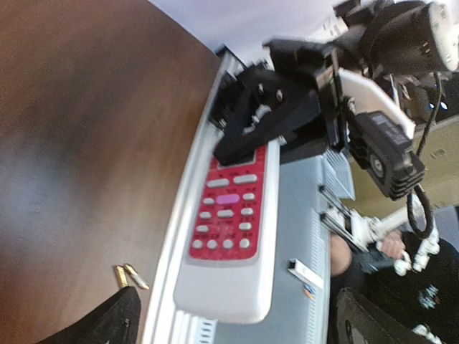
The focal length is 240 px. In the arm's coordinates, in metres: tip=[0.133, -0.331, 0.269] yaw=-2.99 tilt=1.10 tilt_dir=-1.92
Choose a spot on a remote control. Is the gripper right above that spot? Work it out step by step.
Remote control: at (224, 286)
Going straight down, the gripper lands at: (202, 301)
Error right in the picture ≈ 0.007 m
Error up in the picture ≈ 0.008 m
Picture right, in the arm's axes = (cos(yaw), sin(yaw)) = (cos(-2.99), sin(-2.99)) = (-0.989, -0.151)
Picture up, in the arm's axes = (-sin(yaw), cos(yaw)) = (0.151, -0.989)
Move = error right · picture right + error up · picture up = 0.007 · (-0.989, -0.151) + 0.008 · (0.151, -0.989) = (-0.006, -0.009) m
New position = tip + move = (0.133, -0.331) + (-0.006, -0.009) = (0.127, -0.340) m
Distance to move = √((-0.006)² + (-0.009)²) = 0.011 m
Lined up (within 0.02 m)? 0.011 < 0.02, so yes
